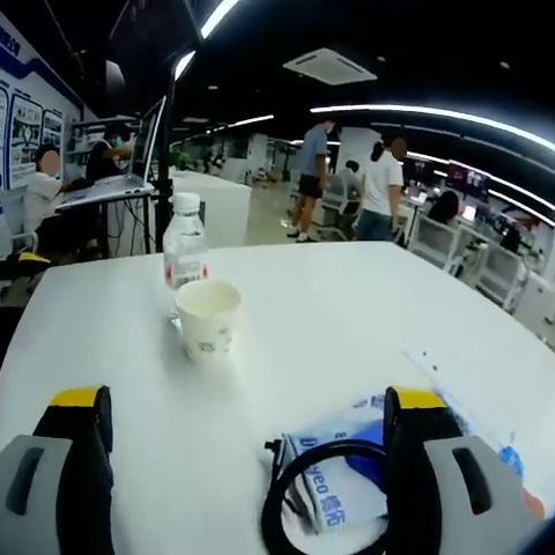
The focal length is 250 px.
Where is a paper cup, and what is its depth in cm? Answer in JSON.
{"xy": [209, 303], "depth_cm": 28.6}
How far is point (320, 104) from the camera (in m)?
3.603
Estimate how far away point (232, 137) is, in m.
4.724
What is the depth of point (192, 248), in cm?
28.1
